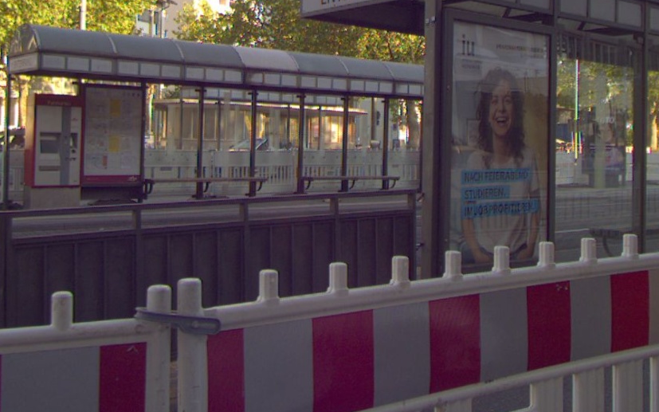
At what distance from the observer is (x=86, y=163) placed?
14.4 metres

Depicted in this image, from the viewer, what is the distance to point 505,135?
6.19 m

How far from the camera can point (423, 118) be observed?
5.67 meters

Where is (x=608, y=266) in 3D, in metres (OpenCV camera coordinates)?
(2.84, 0.58, 8.33)

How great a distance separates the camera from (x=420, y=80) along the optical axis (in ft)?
18.4

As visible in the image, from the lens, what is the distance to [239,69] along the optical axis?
1454 cm

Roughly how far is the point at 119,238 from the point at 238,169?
6.46 metres

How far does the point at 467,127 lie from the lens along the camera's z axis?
5.87 metres

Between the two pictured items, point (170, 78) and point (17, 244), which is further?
point (170, 78)

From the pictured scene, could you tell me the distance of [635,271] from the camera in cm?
742

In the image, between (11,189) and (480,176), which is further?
(11,189)

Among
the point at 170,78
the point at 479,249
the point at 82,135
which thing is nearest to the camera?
the point at 479,249

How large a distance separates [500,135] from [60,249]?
5.79 meters

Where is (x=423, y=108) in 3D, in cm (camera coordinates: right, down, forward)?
(68, -68, 565)

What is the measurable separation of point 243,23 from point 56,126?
41.2m

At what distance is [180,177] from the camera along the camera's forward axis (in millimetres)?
16091

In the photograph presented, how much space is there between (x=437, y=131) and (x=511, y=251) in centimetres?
121

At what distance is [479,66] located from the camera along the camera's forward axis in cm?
587

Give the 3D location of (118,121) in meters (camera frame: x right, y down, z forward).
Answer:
(-4.03, -1.54, 14.69)

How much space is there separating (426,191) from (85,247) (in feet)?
18.6

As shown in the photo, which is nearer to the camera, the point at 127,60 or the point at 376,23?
the point at 376,23

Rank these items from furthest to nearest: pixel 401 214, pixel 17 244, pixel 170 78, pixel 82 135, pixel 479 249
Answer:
pixel 170 78, pixel 82 135, pixel 17 244, pixel 479 249, pixel 401 214

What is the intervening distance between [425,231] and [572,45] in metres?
4.82
